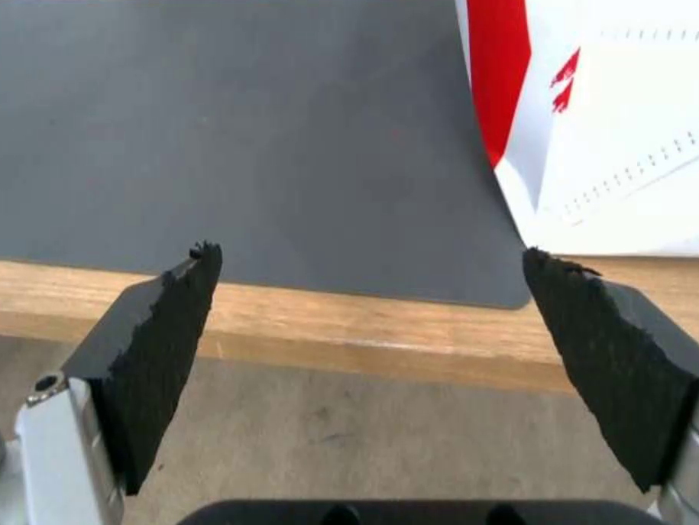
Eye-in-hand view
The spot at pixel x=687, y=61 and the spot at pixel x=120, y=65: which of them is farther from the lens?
The spot at pixel x=120, y=65
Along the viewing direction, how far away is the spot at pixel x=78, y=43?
39.7 cm
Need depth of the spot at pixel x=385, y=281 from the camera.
20.8 cm
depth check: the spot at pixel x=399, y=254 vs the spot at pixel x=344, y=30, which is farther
The spot at pixel x=344, y=30
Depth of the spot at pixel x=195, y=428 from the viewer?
86.2 cm
